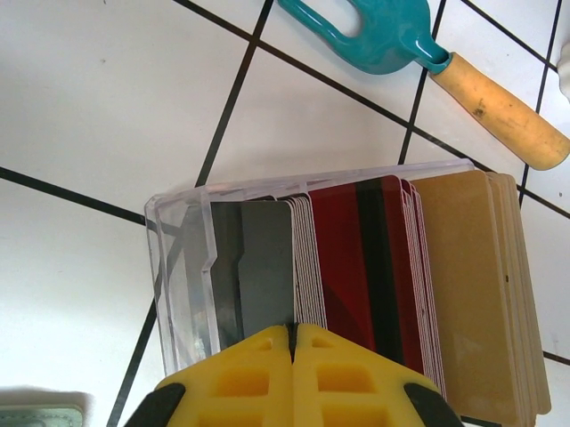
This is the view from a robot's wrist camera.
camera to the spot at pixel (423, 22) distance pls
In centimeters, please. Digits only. 19.7
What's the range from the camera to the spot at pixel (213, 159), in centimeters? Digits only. 16.1
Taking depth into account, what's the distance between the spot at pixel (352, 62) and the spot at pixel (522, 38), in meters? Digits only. 0.150
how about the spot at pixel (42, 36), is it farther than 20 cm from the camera No
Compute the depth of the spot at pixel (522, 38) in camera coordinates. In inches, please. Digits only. 9.6
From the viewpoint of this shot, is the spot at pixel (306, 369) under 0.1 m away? Yes
